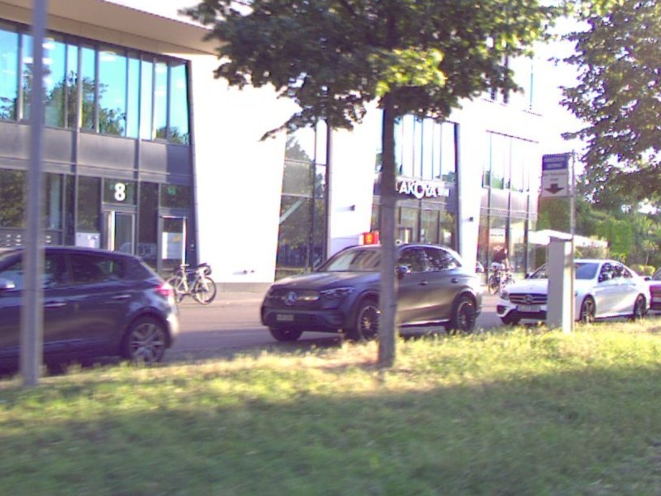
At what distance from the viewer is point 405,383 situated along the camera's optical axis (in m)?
8.55

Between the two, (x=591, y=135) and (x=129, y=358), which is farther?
(x=591, y=135)

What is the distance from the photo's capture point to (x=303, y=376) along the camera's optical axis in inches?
331

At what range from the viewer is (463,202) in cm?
3649

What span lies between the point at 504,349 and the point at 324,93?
13.6ft

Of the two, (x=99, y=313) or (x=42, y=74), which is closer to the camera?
(x=42, y=74)

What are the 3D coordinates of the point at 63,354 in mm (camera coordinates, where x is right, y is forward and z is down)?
(-2912, 8448, 1133)

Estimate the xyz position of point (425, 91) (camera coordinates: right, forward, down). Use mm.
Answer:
(1214, 11198, -2007)

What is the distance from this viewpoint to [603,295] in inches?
731

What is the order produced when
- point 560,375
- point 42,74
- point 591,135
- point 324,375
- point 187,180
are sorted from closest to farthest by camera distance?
point 42,74, point 324,375, point 560,375, point 591,135, point 187,180

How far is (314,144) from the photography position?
28990 millimetres

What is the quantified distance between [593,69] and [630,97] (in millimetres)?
1852

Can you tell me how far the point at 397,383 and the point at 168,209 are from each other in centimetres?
1653

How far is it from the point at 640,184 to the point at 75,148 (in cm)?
1365

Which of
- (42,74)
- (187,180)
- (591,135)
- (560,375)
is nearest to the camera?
(42,74)

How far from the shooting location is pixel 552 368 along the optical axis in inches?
384

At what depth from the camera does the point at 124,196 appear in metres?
24.2

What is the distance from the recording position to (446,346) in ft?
37.0

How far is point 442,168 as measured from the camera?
35277mm

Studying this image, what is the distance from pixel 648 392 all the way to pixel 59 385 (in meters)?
5.88

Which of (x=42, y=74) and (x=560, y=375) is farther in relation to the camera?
(x=560, y=375)

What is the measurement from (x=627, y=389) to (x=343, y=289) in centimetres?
456

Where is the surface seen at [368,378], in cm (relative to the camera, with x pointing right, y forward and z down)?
(37, 845, 129)
